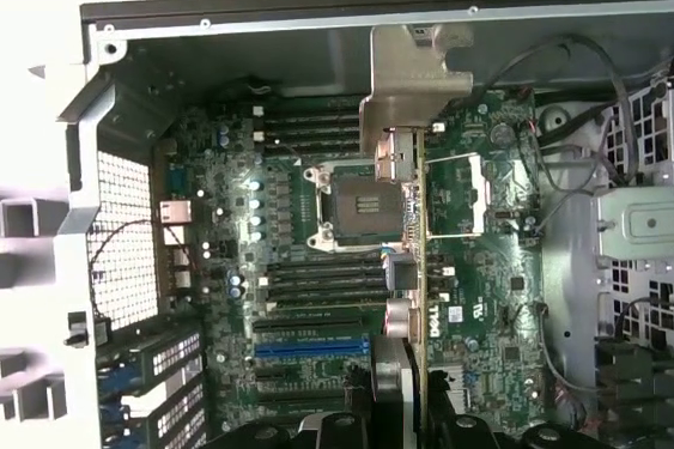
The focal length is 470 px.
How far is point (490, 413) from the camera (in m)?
0.40
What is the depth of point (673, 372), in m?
0.32
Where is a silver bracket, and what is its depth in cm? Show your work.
Pixel: (643, 222)
Edge pixels: (656, 187), (660, 257)
Apparent span = √((660 - 656)² + (257 - 187)²) = 70 px
Physical span ≈ 4.8 cm
Depth = focal length × physical span / apparent span = 470 × 4.8 / 70 = 32.2 cm
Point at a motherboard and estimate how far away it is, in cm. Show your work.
Pixel: (295, 234)
Edge pixels: (169, 273), (540, 261)
Apparent span = √((540 - 169)² + (273 - 261)²) = 371 px
Physical span ≈ 30.8 cm
Depth = focal length × physical span / apparent span = 470 × 30.8 / 371 = 39.0 cm
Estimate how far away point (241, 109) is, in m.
0.39
